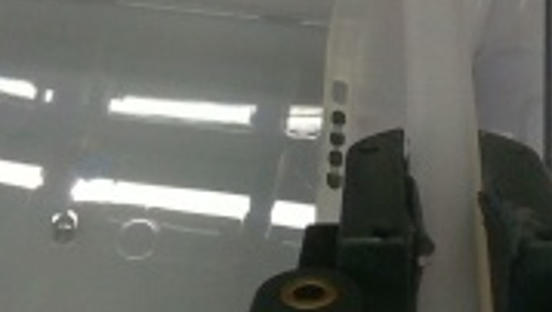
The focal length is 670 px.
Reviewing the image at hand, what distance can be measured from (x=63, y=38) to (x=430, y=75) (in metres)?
0.164

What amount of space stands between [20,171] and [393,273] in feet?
0.542

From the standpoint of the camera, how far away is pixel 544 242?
7.2cm

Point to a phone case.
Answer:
(411,47)

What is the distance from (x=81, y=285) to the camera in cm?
19.8

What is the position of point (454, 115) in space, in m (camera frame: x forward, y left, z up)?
(0.096, -0.026, 0.006)

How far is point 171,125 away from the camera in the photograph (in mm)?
217

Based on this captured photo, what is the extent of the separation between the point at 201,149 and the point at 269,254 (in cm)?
4.0

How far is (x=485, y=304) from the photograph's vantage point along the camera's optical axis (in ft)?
0.272

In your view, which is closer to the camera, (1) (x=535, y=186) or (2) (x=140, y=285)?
(1) (x=535, y=186)

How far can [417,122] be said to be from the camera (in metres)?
0.098

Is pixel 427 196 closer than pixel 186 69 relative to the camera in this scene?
Yes

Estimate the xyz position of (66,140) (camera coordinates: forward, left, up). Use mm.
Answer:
(218, 64, 5)

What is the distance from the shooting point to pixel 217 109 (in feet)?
0.712

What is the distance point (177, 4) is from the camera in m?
0.235

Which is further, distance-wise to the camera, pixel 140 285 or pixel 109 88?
pixel 109 88

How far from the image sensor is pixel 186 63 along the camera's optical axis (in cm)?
22.5

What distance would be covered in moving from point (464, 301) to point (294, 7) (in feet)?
0.528
